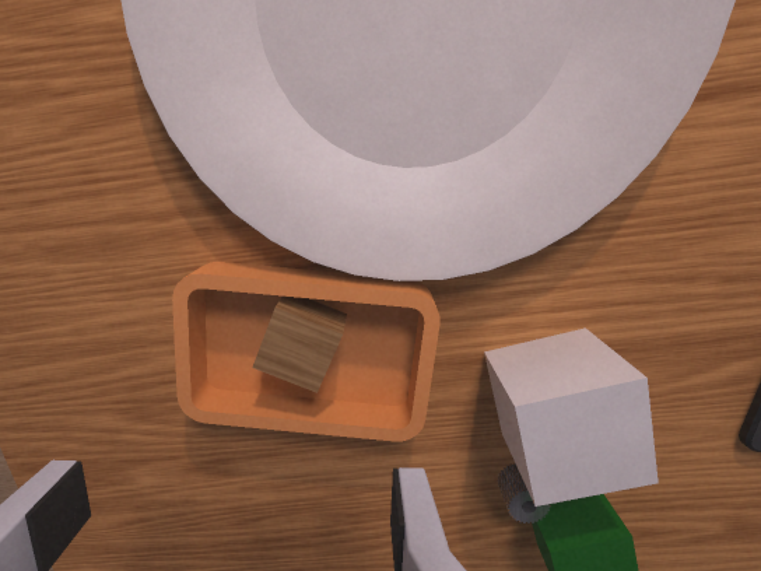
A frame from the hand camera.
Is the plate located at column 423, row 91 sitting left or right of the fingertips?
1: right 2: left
1

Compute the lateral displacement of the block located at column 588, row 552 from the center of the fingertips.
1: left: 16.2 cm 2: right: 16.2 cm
2

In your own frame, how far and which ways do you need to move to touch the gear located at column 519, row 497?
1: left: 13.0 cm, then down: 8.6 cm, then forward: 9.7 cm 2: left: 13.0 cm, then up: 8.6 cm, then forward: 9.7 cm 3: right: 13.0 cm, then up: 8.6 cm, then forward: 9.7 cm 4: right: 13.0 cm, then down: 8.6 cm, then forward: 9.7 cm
4

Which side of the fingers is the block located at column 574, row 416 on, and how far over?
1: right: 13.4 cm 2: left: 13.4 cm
1

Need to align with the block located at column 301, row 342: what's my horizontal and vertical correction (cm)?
right: 0.8 cm, then up: 1.3 cm

